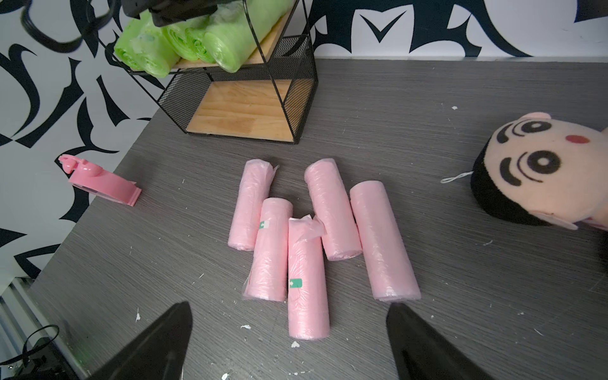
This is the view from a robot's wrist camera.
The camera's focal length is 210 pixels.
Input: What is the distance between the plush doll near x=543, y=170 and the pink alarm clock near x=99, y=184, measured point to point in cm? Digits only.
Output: 64.3
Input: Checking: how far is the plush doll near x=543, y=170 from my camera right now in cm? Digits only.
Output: 20.0
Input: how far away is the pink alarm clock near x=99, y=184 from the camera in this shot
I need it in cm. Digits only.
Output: 41.0
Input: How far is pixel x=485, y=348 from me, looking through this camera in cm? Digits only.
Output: 22.8
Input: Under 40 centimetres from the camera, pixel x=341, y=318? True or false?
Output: true
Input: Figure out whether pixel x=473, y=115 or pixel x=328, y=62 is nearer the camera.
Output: pixel x=473, y=115
